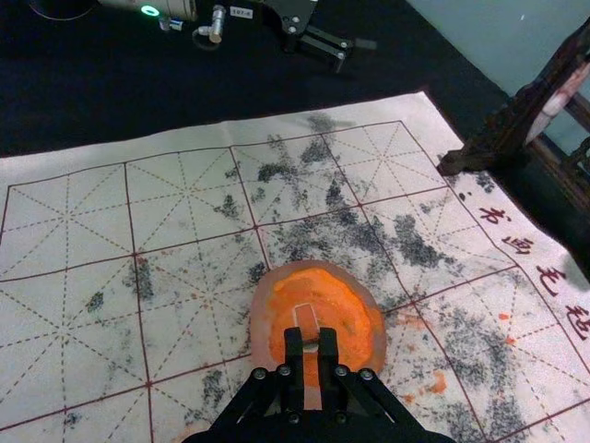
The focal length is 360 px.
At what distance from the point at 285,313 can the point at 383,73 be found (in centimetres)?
34.8

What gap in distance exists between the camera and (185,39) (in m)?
0.46

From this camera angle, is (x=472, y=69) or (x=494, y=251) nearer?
(x=494, y=251)

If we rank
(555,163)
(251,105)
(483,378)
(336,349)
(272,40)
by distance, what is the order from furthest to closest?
(272,40) → (251,105) → (555,163) → (483,378) → (336,349)

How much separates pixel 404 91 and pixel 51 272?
16.09 inches

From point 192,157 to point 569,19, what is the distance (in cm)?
41.1

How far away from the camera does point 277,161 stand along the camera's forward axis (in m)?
0.35

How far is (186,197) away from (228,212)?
0.130 feet

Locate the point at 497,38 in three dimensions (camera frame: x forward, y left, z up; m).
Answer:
(0.452, -0.257, 0.230)

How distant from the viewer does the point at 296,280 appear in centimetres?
26.8

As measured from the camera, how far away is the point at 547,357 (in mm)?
259

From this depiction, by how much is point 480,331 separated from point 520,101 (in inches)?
7.63

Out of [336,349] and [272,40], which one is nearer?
[336,349]

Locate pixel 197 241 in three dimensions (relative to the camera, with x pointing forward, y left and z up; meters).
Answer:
(0.296, 0.077, -0.016)

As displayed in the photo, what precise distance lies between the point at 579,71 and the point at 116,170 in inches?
14.85

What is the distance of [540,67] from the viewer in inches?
16.04

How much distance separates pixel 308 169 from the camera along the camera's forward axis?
0.35 metres

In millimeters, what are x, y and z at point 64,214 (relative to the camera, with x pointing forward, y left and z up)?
(299, 190, 6)

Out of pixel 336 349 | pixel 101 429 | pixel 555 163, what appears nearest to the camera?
pixel 336 349

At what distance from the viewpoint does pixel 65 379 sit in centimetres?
22.9

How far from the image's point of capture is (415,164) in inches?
14.51

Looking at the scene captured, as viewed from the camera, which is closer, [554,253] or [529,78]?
[554,253]

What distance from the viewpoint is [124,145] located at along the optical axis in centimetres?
34.8
